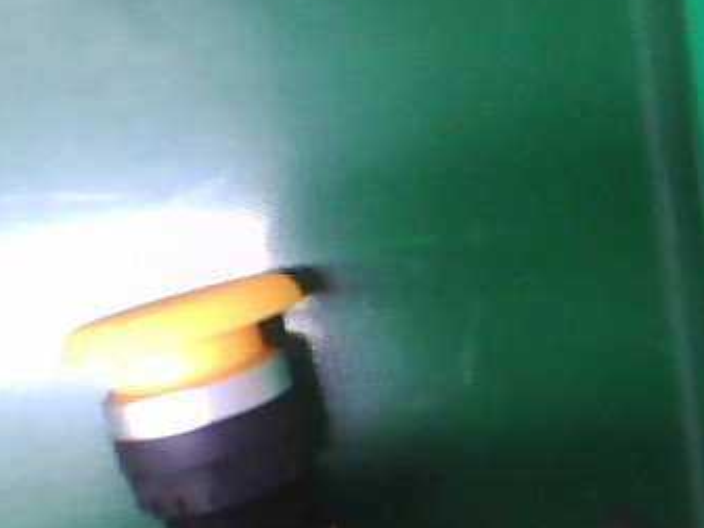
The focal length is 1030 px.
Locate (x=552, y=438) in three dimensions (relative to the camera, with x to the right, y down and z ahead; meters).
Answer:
(0.033, 0.029, 0.174)

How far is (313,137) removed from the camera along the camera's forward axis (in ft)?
0.570

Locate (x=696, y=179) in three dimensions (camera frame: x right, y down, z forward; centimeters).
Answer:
(5.6, -1.4, 17.6)

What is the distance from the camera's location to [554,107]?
17.3 centimetres

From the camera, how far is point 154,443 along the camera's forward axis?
151 millimetres

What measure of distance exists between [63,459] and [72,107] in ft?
0.200

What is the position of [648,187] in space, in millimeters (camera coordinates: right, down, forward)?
(47, -12, 173)

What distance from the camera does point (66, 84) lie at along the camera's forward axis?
17.4cm

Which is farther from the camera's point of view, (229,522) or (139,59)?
(139,59)

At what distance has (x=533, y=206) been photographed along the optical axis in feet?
0.569

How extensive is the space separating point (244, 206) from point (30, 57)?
4.5cm

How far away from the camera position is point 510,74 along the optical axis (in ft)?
0.568

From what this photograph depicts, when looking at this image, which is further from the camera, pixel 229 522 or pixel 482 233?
pixel 482 233

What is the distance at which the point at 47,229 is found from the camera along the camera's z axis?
174 millimetres

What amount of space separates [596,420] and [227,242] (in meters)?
0.068

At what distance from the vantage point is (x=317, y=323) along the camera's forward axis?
17.4 centimetres

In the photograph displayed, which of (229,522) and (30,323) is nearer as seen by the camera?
(229,522)

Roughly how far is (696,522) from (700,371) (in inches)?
0.98

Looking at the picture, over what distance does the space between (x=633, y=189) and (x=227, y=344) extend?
71mm

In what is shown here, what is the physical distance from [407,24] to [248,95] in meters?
0.028

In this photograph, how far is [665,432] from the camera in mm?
174
